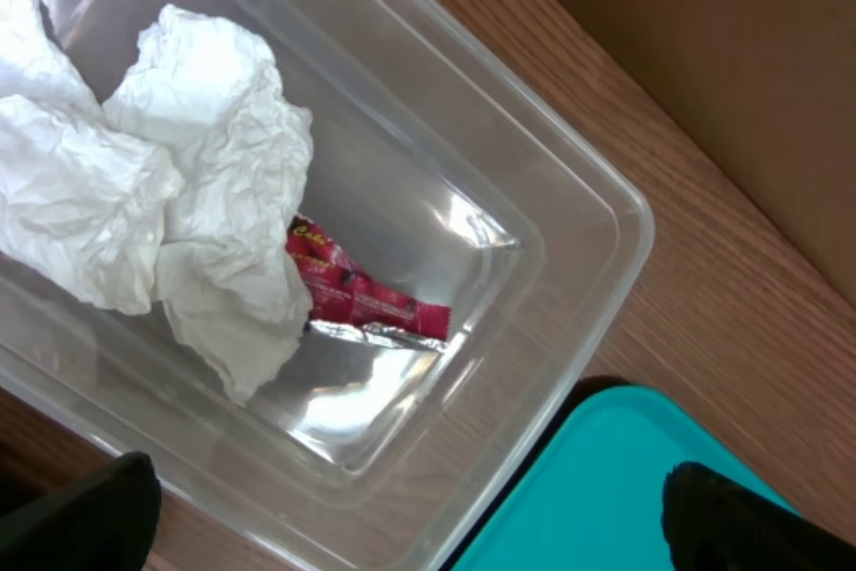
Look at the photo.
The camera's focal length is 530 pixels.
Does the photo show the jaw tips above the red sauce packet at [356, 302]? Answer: no
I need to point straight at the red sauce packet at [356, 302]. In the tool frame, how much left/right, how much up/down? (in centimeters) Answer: 2.7 cm to the left, then 4.3 cm down
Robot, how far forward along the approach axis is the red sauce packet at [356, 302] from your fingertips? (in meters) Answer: roughly 0.158 m
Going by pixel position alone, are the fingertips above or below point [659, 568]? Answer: above
